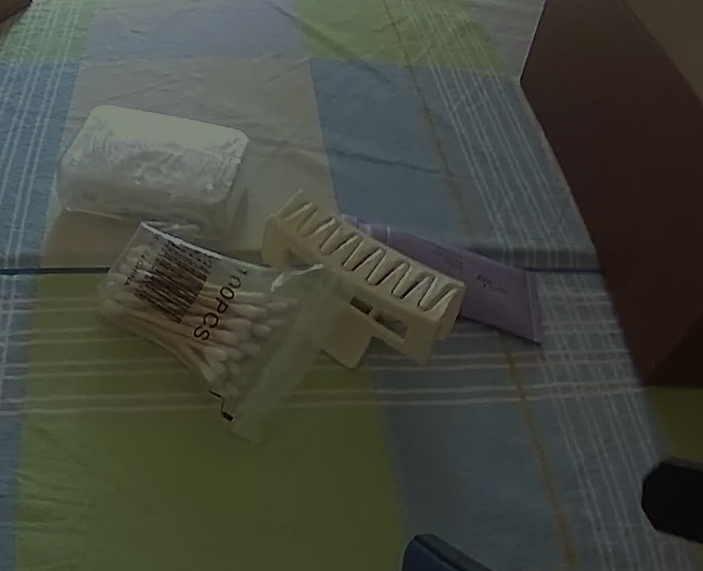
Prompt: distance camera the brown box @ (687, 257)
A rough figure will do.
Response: From the viewpoint of this photo, the brown box @ (687, 257) is 12 inches away.

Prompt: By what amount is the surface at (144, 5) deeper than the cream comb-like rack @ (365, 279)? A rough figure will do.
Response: The distance from the camera to the surface at (144, 5) exceeds that to the cream comb-like rack @ (365, 279) by 7 inches.

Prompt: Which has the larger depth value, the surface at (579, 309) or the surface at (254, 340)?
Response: Of the two, the surface at (579, 309) and the surface at (254, 340), the farther is the surface at (579, 309).

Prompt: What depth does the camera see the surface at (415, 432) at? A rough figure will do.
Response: Seen from the camera, the surface at (415, 432) lies at a depth of 11 inches.

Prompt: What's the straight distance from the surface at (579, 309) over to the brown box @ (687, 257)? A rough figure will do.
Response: The distance separating the surface at (579, 309) and the brown box @ (687, 257) is roughly 3 inches.

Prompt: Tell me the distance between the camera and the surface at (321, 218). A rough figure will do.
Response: The estimated depth of the surface at (321, 218) from the camera is 12 inches.

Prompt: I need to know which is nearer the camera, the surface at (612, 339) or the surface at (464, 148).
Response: Out of the surface at (612, 339) and the surface at (464, 148), closest to the camera is the surface at (612, 339).

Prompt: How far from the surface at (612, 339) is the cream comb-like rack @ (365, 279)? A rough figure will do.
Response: The cream comb-like rack @ (365, 279) and the surface at (612, 339) sit about 6 inches from each other.

